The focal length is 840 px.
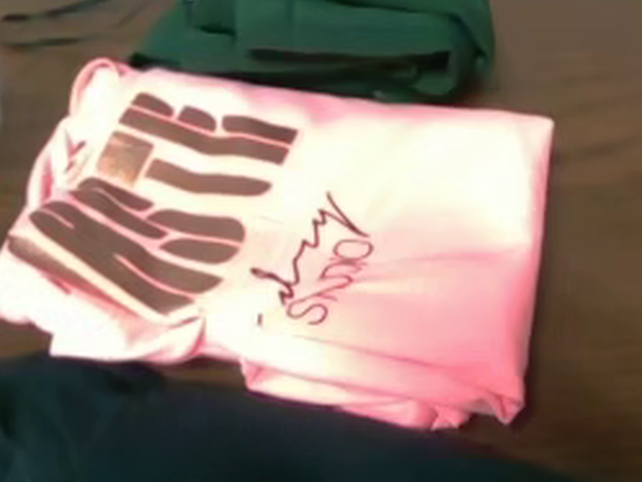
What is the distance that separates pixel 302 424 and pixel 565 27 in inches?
9.73

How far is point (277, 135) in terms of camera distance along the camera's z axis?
0.292 m

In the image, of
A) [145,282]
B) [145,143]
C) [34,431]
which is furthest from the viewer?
[145,143]

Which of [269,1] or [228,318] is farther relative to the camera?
[269,1]

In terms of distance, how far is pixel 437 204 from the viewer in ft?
0.874

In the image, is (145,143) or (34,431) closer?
(34,431)

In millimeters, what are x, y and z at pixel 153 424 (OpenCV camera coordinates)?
(-45, 49, 227)

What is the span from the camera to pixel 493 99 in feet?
1.158

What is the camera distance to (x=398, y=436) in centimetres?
23.0

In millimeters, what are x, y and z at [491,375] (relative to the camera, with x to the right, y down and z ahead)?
(48, 38, 238)

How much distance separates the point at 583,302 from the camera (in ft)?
0.913

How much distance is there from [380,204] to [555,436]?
88 mm

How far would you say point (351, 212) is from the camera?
0.267 metres

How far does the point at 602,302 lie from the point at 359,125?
10.1cm

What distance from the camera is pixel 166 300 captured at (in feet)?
0.832

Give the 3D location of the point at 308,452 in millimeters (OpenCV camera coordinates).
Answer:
(-3, 55, 221)

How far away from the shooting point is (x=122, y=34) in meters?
0.406

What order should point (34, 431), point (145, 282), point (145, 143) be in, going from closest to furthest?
point (34, 431) → point (145, 282) → point (145, 143)

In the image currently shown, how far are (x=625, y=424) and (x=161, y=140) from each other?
0.176 meters

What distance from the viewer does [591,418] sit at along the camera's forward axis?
24.9 centimetres

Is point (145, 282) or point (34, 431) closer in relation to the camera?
point (34, 431)

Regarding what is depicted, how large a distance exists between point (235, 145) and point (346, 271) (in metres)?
0.067

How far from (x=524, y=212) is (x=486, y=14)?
104mm
